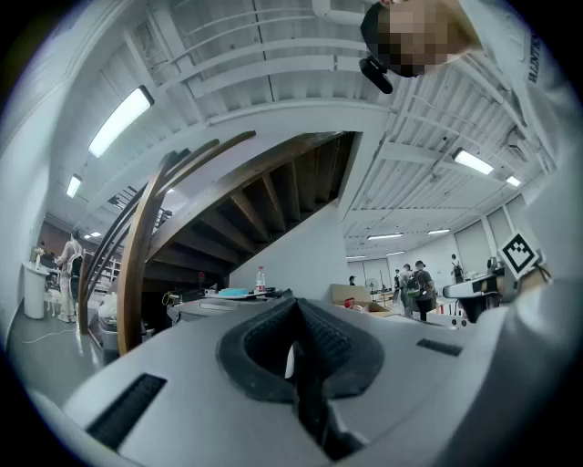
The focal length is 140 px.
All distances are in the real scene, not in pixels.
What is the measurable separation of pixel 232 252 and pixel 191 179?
1002mm

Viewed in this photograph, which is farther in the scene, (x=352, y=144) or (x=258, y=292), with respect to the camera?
(x=352, y=144)

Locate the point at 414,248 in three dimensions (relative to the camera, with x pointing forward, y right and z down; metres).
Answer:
(4.146, 4.583, 0.638)

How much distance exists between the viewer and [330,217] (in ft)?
7.005

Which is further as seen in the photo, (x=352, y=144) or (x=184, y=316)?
(x=352, y=144)

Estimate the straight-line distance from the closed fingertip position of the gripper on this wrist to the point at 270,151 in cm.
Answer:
111.0

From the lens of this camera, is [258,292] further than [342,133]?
No

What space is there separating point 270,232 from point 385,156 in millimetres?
1769

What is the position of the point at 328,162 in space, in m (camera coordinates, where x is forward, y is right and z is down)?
(1.378, 0.393, -0.753)

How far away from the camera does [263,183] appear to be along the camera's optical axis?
1032 millimetres

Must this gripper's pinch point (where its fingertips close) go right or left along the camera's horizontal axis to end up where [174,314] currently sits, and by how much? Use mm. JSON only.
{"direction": "left", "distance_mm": 627}

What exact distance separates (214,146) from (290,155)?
676mm

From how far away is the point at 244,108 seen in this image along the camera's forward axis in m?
0.880

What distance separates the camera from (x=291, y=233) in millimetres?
2032

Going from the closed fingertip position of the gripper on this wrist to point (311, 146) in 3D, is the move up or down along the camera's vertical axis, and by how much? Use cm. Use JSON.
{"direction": "up", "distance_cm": 73.1}

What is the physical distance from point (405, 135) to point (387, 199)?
58.18 inches

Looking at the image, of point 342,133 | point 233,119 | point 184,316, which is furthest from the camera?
point 342,133

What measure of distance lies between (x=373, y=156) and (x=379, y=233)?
321.3cm

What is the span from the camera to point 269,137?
1051 millimetres

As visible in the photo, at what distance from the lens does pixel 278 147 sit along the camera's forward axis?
0.985 meters

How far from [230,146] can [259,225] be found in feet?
2.797

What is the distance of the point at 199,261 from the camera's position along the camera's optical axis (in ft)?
4.313

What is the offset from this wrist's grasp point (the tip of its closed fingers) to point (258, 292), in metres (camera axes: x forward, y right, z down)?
(0.765, -0.241, 0.361)

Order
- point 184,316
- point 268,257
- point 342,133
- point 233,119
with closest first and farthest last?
point 184,316 → point 233,119 → point 342,133 → point 268,257

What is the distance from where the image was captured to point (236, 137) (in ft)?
3.191

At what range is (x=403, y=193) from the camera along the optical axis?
7.116ft

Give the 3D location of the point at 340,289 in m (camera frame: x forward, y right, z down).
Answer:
(1.721, 0.648, 0.787)
